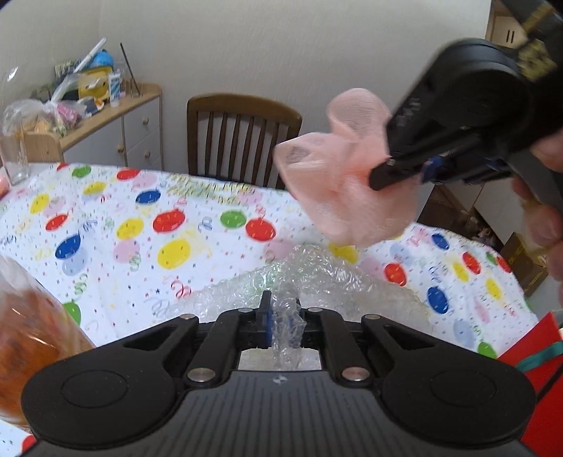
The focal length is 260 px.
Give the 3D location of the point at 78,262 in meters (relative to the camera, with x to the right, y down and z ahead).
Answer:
(-0.243, 0.034, 0.249)

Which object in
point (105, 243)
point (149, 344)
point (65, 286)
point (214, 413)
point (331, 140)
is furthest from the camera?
point (105, 243)

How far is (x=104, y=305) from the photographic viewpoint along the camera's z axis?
0.717 feet

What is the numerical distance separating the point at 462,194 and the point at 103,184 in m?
2.89

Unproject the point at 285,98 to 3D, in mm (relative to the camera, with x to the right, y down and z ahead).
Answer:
(21, -514, 904)

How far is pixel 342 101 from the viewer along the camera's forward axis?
171 millimetres

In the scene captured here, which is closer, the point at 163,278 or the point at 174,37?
the point at 163,278

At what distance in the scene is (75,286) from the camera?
224 mm

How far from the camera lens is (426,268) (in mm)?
343

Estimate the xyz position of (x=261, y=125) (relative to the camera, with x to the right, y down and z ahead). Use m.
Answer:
(-0.067, -0.412, 0.943)

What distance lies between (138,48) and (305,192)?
1056 millimetres

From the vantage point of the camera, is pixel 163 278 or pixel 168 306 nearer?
pixel 168 306

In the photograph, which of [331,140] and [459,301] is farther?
[459,301]

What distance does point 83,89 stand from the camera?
549 mm

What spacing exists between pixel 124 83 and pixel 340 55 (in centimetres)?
80.6

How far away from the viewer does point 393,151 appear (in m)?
0.12

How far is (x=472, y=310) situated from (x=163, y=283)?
1.323ft

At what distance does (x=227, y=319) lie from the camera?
0.09 m

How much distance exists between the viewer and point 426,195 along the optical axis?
45.25 inches

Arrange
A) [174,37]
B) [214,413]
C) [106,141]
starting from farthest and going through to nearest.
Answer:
[174,37], [106,141], [214,413]

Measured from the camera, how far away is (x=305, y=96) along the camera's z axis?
2.941ft

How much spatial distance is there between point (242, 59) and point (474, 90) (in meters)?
0.97

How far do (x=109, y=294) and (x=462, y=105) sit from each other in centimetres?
31.5
